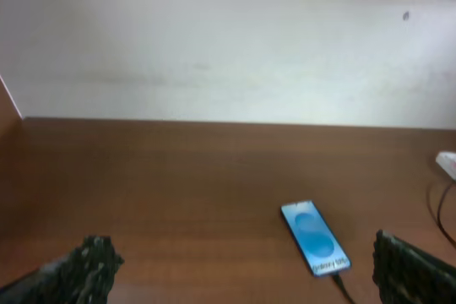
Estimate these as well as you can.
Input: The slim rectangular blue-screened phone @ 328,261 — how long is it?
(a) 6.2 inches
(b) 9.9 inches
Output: a
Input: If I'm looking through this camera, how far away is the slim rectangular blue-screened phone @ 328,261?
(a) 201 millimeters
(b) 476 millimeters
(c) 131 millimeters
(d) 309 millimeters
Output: b
